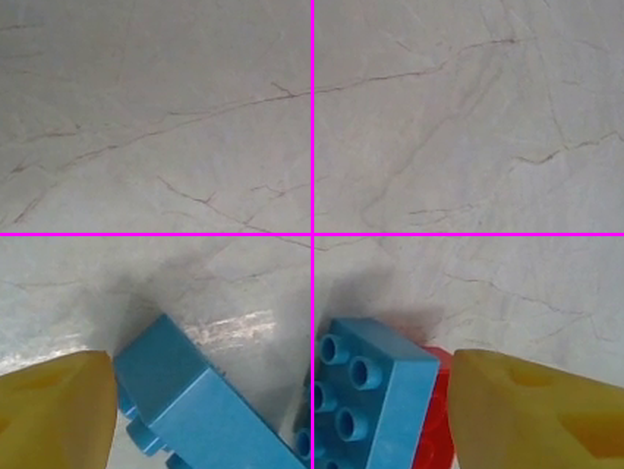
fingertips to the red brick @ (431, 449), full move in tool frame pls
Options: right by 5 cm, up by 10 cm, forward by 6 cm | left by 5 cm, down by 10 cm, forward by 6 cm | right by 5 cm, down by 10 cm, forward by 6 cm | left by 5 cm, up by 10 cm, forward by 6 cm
right by 5 cm, down by 10 cm, forward by 6 cm
